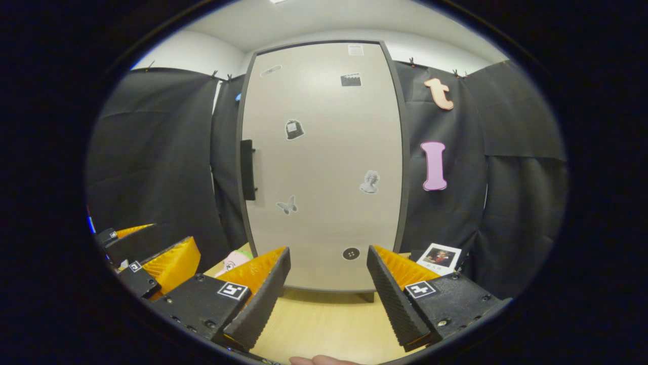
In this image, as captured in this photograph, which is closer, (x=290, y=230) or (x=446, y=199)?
(x=290, y=230)

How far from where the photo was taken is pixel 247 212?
356 mm

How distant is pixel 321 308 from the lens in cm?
39.4

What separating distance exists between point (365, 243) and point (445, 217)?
0.740m

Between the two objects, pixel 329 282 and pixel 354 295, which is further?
pixel 354 295

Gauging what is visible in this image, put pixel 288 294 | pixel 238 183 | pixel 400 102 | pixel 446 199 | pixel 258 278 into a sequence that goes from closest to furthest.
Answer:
pixel 258 278 < pixel 400 102 < pixel 238 183 < pixel 288 294 < pixel 446 199

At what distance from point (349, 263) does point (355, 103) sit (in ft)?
1.288

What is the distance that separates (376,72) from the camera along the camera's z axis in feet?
0.839

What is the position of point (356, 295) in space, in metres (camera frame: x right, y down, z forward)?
(0.110, 0.433, 0.448)

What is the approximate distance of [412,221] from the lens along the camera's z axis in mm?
807

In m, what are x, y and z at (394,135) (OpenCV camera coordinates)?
(0.132, -0.111, 0.277)

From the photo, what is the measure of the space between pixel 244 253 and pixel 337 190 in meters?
0.593

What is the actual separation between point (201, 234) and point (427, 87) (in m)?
1.756

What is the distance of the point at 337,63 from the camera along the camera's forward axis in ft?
0.873

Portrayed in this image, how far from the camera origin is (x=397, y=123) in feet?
0.891

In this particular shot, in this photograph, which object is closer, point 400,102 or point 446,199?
point 400,102

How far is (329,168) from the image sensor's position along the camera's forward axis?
31.0 cm

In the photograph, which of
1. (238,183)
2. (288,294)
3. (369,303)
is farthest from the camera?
(288,294)

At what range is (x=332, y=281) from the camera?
35.6 cm

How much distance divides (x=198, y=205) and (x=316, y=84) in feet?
3.240

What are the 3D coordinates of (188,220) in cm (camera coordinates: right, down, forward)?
(-82.0, 23.1, 69.8)

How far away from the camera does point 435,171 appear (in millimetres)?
740

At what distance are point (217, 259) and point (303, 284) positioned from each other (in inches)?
34.91
